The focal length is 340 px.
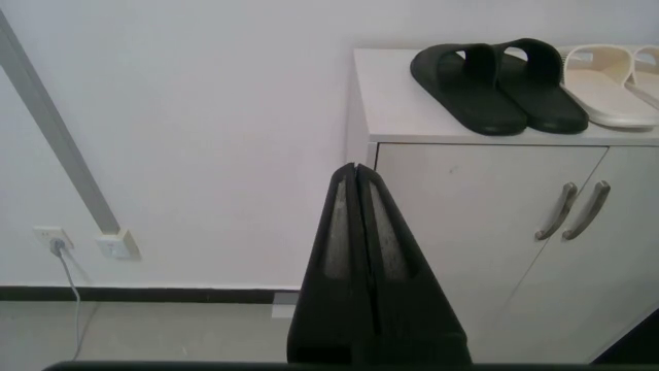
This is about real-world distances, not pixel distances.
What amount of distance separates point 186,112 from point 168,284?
0.488 m

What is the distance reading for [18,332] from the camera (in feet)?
2.633

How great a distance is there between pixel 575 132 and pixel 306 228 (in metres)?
0.507

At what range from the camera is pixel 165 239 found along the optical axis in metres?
0.724

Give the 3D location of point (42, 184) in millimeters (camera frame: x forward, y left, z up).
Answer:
(626, 542, 7)

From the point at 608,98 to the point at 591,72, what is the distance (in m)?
0.076

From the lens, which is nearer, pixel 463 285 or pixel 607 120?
pixel 607 120

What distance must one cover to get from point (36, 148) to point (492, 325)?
2.716ft

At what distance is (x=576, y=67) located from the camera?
40.2cm

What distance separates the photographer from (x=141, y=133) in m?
0.564

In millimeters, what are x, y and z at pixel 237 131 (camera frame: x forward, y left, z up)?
(567, 154, 97)

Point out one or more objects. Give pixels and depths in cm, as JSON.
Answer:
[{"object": "cabinet", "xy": [494, 222], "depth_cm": 36.9}, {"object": "black slippers", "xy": [499, 72], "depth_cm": 38.0}]

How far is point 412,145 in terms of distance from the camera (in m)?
0.297

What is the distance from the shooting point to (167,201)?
656 mm

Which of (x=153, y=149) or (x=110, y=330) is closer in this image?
(x=153, y=149)

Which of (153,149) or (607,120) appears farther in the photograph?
(153,149)

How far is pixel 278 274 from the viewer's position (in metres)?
0.810

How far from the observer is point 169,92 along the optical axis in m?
0.522
